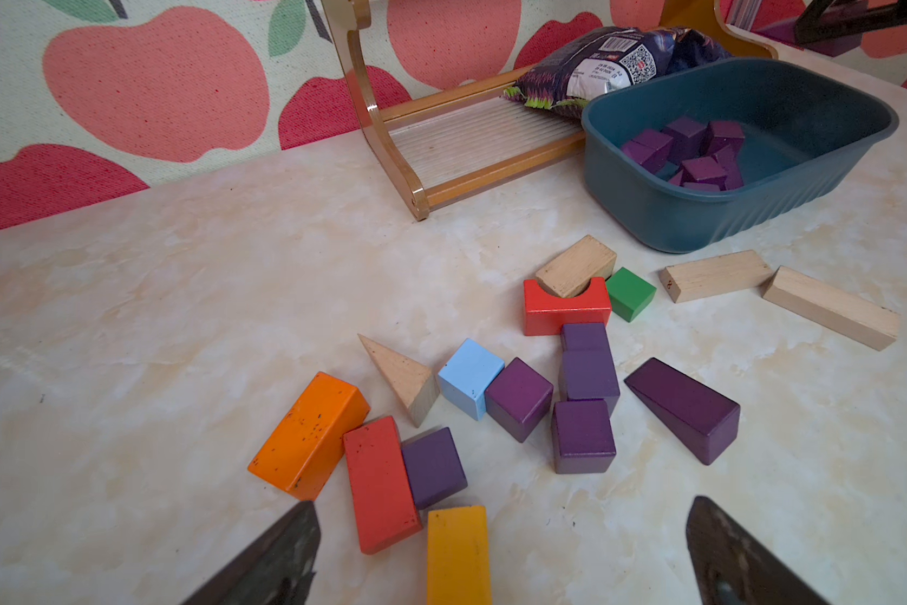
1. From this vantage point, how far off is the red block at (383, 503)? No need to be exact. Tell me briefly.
The camera sees the red block at (383, 503) at a depth of 19 centimeters.
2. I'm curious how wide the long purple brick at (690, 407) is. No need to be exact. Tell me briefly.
The width across the long purple brick at (690, 407) works out to 3 centimeters.
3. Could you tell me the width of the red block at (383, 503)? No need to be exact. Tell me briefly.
A gripper closing on the red block at (383, 503) needs an opening of about 3 centimeters.
